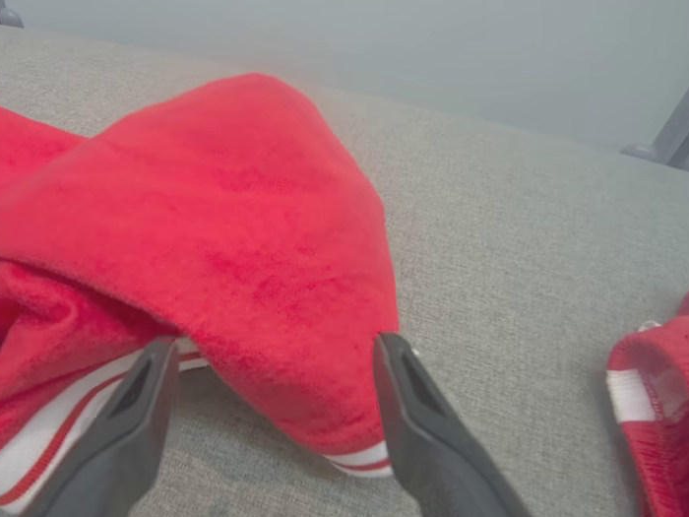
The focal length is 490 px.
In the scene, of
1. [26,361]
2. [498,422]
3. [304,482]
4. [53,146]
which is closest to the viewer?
[26,361]

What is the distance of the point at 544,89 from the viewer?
1.921 ft

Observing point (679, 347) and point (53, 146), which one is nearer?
point (679, 347)

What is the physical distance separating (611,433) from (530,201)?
0.136 m

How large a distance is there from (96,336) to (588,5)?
0.577 m

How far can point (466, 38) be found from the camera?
56.8 cm

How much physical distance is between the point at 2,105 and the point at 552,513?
0.382 meters

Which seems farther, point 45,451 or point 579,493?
point 579,493

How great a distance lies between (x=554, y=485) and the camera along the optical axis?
0.177 m

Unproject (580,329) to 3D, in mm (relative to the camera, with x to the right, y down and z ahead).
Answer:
(101, 31, 228)

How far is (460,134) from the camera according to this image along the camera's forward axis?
1.124 ft

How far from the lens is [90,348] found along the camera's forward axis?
0.117 m

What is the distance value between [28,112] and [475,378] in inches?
12.43

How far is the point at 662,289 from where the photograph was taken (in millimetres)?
256

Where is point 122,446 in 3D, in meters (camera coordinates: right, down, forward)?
(-0.034, 0.029, 0.071)

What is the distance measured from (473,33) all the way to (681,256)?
37.8 centimetres

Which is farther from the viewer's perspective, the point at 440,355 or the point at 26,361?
the point at 440,355

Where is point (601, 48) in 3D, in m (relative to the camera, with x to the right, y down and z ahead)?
(0.265, -0.218, 0.547)

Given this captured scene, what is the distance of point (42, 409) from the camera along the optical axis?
11.9cm

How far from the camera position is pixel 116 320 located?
0.394 ft

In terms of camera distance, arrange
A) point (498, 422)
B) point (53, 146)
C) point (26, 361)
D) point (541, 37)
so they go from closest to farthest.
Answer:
point (26, 361), point (498, 422), point (53, 146), point (541, 37)

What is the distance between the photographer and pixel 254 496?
155mm

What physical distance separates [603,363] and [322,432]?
0.458ft
